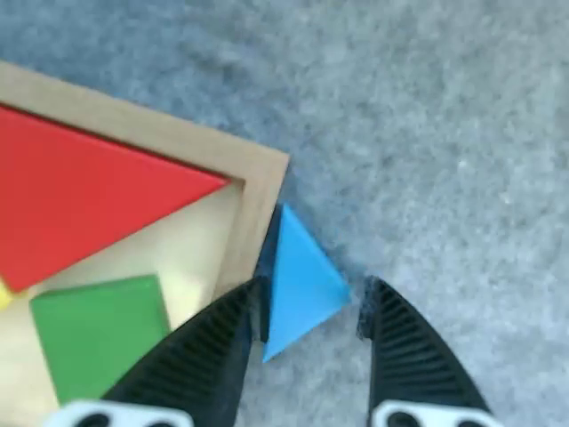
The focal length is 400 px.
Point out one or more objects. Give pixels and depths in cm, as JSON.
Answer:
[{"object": "light-blue triangle", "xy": [302, 286], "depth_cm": 12.0}, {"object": "square wooden tray", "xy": [258, 169], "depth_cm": 11.5}]

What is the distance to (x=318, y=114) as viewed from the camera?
121mm

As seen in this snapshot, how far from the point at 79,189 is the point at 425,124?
102 millimetres

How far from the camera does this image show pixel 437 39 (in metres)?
0.12

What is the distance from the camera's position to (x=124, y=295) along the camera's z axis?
0.392ft

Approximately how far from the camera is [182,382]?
3.31 inches

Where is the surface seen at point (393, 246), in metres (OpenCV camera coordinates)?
(0.031, 0.011, 0.128)

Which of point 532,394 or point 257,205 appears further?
point 532,394

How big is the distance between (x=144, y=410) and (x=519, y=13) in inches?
5.56

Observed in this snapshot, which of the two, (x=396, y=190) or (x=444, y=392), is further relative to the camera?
(x=396, y=190)

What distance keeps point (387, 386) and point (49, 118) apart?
11.0 cm

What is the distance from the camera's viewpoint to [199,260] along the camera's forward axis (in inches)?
4.85

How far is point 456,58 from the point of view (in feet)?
0.39

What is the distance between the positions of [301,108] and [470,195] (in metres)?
0.06

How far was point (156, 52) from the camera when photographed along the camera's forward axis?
4.58 inches

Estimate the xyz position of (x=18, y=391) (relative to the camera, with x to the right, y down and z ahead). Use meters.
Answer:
(-0.089, 0.057, 0.128)

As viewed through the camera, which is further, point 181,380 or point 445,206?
point 445,206

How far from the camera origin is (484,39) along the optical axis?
119 mm
